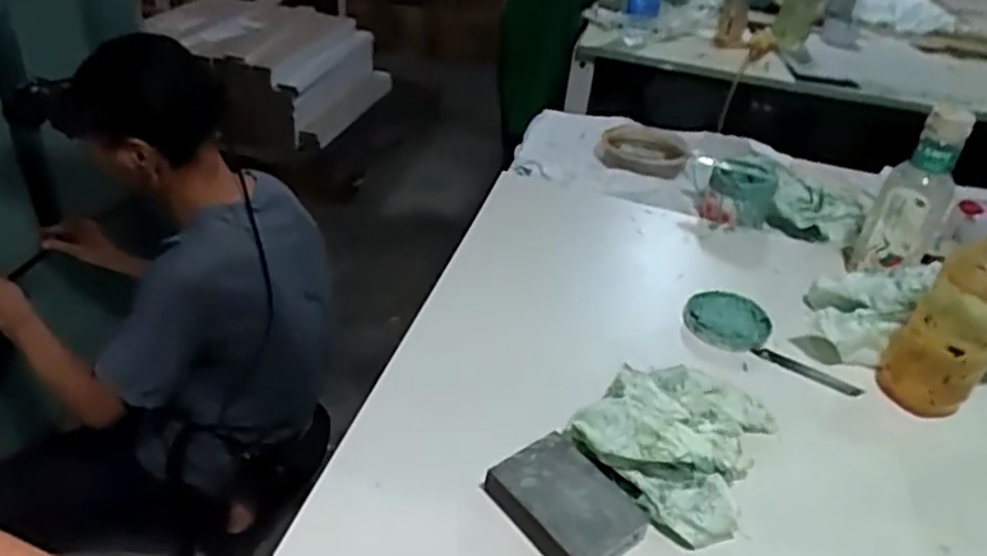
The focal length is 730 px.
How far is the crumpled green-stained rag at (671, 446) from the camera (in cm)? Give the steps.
Opposite edges: (596, 400), (733, 537)
True span ≈ 15.3 cm
Span in pixels = √((733 − 596)² + (537 − 400)²) = 194 px
Depth = focal length × true span / span in pixels = 730 × 15.3 / 194 = 57.6 cm
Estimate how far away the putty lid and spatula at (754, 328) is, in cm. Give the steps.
Opposite edges: (684, 323), (862, 389)
True span ≈ 18.8 cm
Span in pixels = √((862 − 684)² + (389 − 323)²) = 190 px
Depth = focal length × true span / span in pixels = 730 × 18.8 / 190 = 72.2 cm
